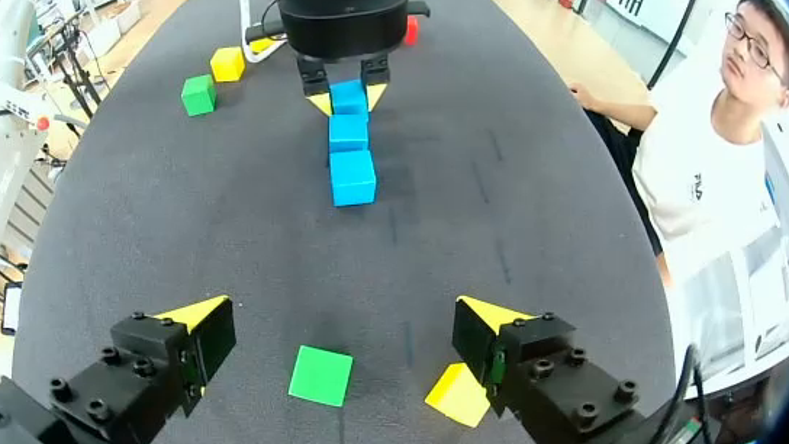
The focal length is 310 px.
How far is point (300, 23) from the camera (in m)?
0.127
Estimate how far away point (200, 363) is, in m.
0.073
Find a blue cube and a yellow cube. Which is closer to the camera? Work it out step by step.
Blue cube: pixel (353, 176), depth: about 21.7 cm
Yellow cube: pixel (226, 63), depth: about 30.4 cm
Depths: 21.7 < 30.4
Closer: blue cube
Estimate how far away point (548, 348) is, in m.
0.060
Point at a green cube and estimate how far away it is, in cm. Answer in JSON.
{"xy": [321, 370], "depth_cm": 14.4}
